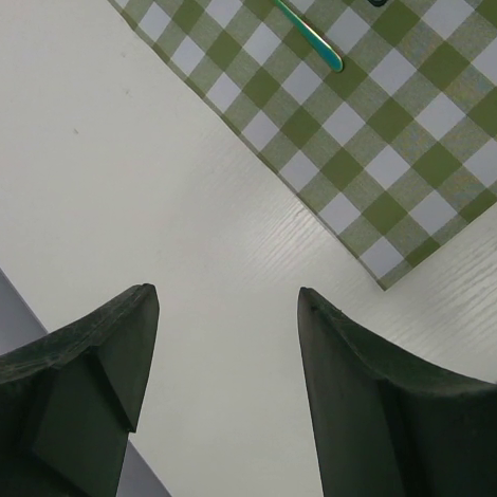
Prompt: Estimate how much forward motion is left before the fingertips draw even with the checked cloth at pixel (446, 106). I need it in mm.
Response: 185

Prompt: Need the left-right offset of the checked cloth wrt the fingertips. I need it in mm.
Response: right by 152

